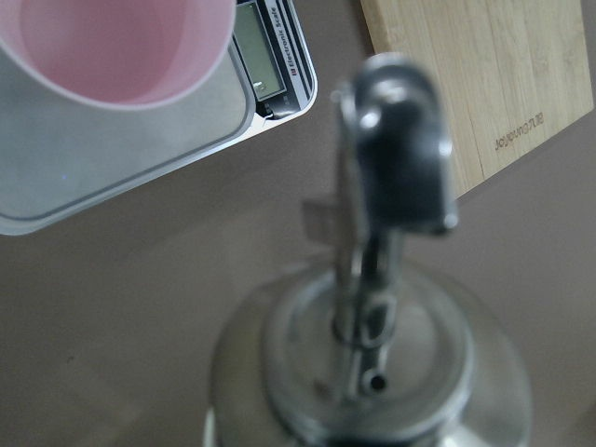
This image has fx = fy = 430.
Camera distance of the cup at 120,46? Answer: The photo places the cup at 120,46 at a depth of 196 millimetres.
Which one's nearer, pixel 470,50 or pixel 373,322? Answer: Of pixel 373,322 and pixel 470,50, the one nearer the lens is pixel 373,322.
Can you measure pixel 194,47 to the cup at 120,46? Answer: The distance separating pixel 194,47 and the cup at 120,46 is roughly 52 millimetres.
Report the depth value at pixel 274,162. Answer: Pixel 274,162 has a depth from the camera of 297 millimetres.
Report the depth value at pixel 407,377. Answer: The camera's distance to pixel 407,377 comes out to 147 millimetres.
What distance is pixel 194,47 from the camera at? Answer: From where the picture was taken, pixel 194,47 is about 167 millimetres away.
